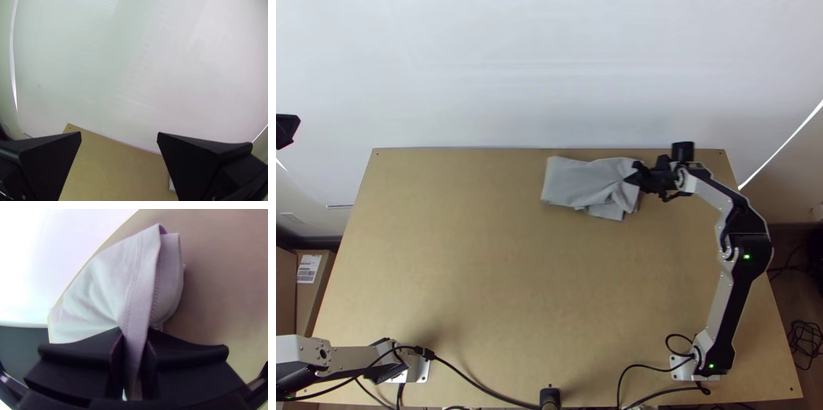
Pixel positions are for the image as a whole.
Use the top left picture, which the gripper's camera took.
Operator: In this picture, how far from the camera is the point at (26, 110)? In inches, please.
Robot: 22.7
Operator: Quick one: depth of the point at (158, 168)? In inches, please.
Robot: 24.4
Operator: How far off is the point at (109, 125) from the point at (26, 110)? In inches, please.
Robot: 20.8
